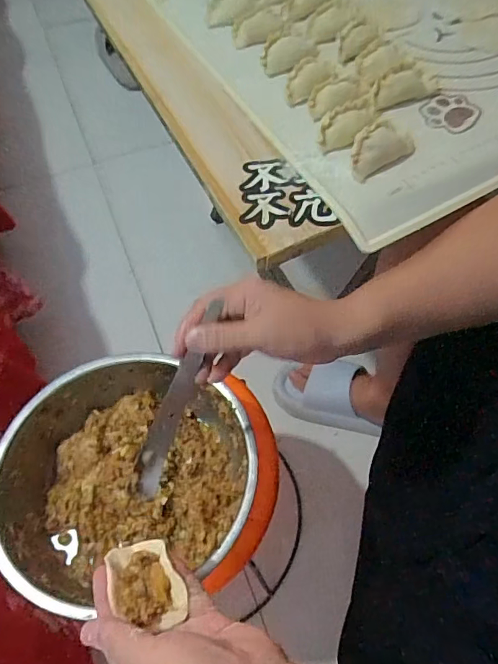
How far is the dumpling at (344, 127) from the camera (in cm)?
39.3
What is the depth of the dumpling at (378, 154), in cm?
37.8
